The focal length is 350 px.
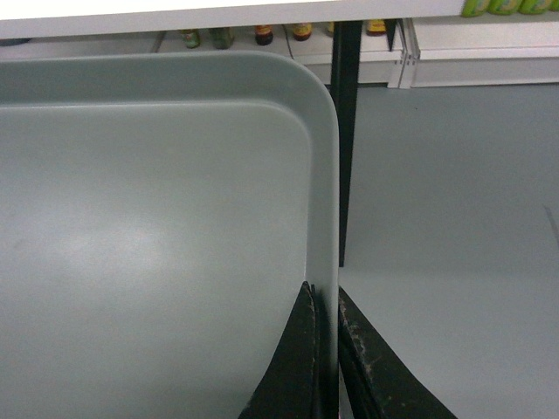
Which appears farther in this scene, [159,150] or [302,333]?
[159,150]

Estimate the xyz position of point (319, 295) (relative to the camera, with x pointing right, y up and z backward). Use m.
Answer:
(0.009, -0.021, -0.091)

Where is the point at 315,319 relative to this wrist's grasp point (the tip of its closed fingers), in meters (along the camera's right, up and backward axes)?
(-0.002, -0.001, 0.020)

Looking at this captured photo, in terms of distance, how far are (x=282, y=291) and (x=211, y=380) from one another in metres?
0.03

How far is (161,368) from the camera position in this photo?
0.10 meters

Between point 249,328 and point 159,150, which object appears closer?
point 249,328

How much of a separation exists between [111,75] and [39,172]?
46mm

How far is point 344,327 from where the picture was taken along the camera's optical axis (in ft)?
0.26

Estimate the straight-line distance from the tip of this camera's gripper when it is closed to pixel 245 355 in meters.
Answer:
0.03

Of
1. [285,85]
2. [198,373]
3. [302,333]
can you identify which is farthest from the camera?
[285,85]

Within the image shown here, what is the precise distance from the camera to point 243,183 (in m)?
0.12

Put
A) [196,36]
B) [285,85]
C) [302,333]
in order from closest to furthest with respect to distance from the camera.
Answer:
[302,333]
[285,85]
[196,36]

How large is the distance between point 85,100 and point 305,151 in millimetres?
97

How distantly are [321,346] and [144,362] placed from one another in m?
0.05

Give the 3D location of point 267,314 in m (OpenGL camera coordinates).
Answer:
(-0.005, -0.030, -0.105)

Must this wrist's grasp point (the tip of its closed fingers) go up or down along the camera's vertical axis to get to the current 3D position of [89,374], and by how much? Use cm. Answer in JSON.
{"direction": "down", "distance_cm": 2.4}

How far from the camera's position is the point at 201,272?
0.10 metres

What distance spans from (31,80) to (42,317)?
0.309ft

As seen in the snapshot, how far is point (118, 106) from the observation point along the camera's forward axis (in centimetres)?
14.5

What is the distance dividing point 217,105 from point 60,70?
0.202 feet

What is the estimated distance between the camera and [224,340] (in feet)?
0.34

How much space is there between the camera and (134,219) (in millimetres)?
115

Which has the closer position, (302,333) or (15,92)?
(302,333)

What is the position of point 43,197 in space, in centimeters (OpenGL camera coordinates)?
(-8.8, 0.6, -12.6)

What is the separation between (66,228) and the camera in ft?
0.40

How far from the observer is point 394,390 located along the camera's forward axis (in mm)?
63

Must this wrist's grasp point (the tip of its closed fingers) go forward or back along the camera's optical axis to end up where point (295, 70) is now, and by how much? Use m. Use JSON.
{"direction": "forward", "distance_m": 0.028}
